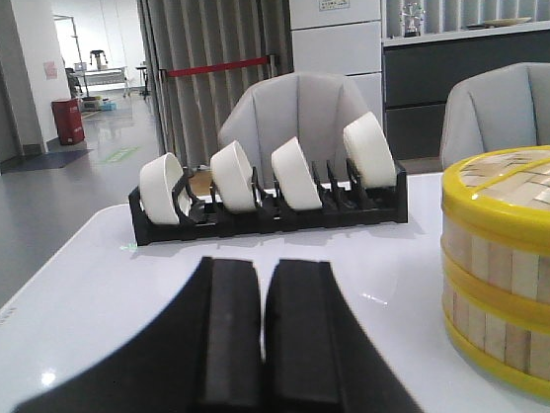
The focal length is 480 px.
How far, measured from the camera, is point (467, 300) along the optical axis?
40.5cm

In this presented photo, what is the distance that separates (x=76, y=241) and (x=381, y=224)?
47.5cm

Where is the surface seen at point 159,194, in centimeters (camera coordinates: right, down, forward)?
(-16.9, -1.8, 70.6)

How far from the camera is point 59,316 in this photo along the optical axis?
0.550m

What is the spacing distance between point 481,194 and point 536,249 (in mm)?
62

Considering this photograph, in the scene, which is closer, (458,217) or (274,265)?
(458,217)

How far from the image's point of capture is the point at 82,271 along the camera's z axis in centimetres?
65.9

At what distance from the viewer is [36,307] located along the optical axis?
0.575 metres

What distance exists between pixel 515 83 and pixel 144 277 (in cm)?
92.5

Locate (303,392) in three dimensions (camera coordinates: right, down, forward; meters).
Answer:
(0.004, 0.029, 0.076)

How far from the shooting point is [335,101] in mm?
1526

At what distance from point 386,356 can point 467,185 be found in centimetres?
16.3

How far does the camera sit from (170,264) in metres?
0.653

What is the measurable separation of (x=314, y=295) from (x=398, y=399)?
1.15 inches

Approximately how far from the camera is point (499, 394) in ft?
1.237

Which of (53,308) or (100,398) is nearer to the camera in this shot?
(100,398)

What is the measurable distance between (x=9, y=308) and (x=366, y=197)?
0.501m

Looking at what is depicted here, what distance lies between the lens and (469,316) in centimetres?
40.8

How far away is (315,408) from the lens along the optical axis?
7.5 centimetres

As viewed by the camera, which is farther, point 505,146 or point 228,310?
point 505,146

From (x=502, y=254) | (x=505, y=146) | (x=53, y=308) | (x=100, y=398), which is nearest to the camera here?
(x=100, y=398)

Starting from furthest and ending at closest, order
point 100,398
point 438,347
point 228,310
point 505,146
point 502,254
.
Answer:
point 505,146
point 438,347
point 502,254
point 228,310
point 100,398

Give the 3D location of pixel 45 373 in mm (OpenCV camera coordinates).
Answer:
(-212, 154, 454)
